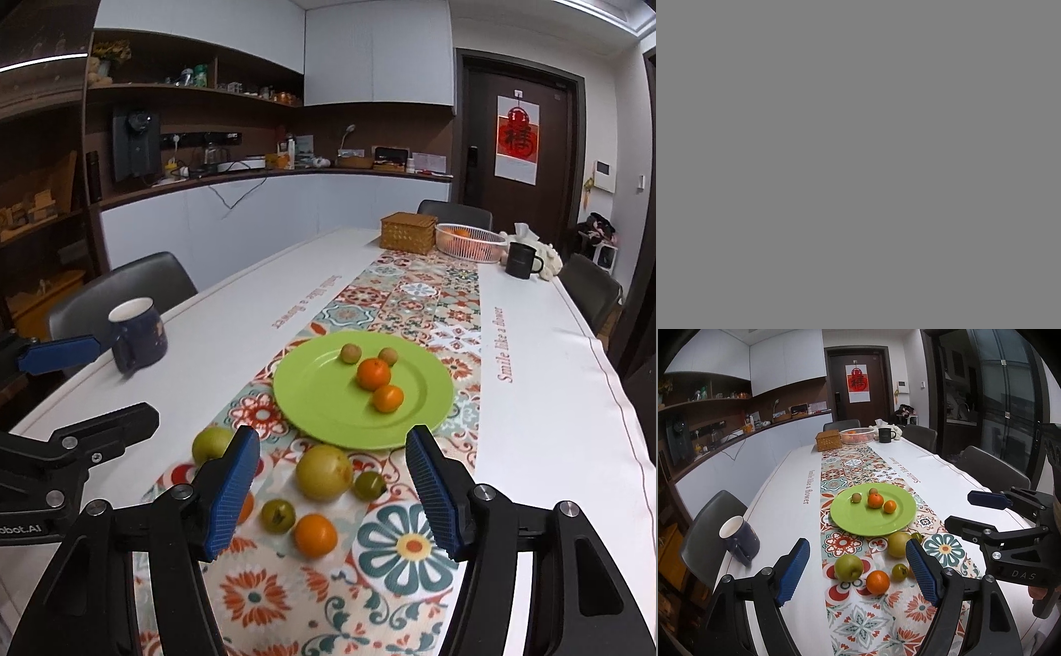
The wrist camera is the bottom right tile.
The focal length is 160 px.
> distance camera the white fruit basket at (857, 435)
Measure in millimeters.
950 millimeters
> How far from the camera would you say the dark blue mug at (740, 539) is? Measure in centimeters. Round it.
26 centimeters
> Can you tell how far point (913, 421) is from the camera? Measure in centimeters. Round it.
196 centimeters
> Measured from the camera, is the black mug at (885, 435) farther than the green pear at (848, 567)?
yes
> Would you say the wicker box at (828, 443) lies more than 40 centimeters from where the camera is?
yes
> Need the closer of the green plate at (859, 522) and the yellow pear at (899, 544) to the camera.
the yellow pear
